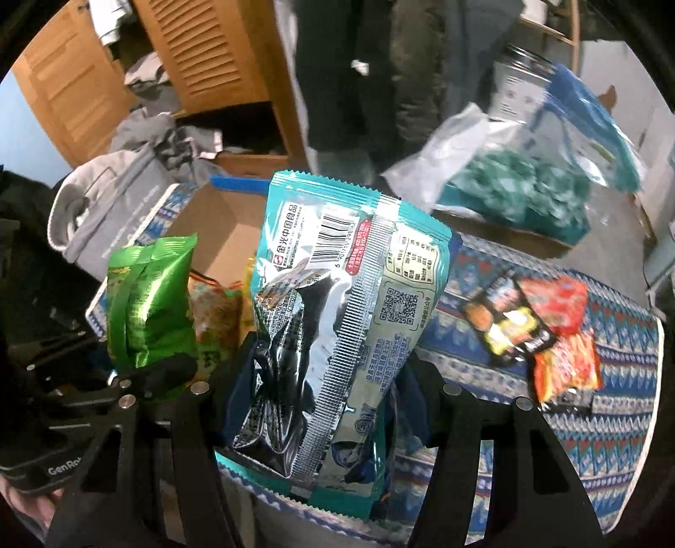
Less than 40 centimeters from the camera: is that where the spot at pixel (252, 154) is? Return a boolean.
False
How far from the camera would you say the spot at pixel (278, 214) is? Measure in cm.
11.5
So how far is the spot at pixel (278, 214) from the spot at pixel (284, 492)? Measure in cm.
12.5
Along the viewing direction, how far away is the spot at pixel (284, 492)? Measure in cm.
8.1
